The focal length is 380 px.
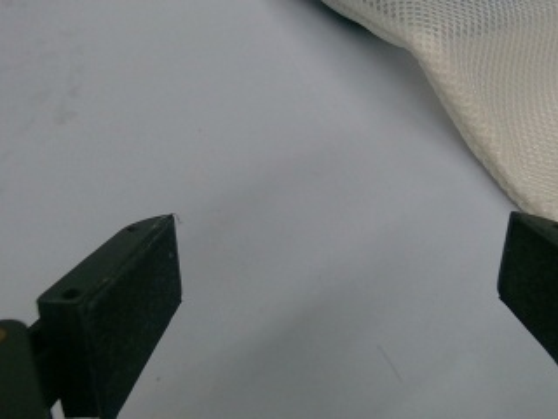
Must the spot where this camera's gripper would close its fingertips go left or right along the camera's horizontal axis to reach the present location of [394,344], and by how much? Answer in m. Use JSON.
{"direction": "right", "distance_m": 0.026}

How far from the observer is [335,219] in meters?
0.165

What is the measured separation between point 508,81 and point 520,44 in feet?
0.084

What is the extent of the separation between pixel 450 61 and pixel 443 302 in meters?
0.110

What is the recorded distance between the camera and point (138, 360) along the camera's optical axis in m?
0.079

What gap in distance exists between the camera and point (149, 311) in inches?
3.25

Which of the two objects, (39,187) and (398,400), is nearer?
(398,400)

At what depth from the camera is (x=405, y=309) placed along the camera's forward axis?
0.139 metres

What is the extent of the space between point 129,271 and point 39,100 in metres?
0.219

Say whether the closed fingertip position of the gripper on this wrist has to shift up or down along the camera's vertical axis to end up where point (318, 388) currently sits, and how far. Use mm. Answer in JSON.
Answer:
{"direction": "down", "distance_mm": 54}

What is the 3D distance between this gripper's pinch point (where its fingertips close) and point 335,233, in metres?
0.049

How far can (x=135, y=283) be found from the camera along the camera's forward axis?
3.02 inches

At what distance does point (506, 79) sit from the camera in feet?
0.590

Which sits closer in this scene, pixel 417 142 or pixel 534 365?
pixel 534 365

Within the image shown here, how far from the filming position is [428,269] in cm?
14.7

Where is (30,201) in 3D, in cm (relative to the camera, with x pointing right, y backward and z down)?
(-12.3, -19.5, -0.4)

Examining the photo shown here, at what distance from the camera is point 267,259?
0.159 m

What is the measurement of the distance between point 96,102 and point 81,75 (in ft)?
0.108

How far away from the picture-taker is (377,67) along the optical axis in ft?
0.714

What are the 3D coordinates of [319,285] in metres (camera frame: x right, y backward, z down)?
(0.016, -0.149, 0.030)

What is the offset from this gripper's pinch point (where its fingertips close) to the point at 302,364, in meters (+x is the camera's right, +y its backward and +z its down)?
(-0.008, -0.021, 0.047)

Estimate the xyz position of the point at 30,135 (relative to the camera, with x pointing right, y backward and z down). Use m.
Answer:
(-0.141, -0.223, -0.042)

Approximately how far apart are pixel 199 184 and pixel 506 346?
0.476 ft

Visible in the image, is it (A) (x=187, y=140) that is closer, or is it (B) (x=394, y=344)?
(B) (x=394, y=344)

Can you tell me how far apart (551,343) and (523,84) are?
0.150 metres
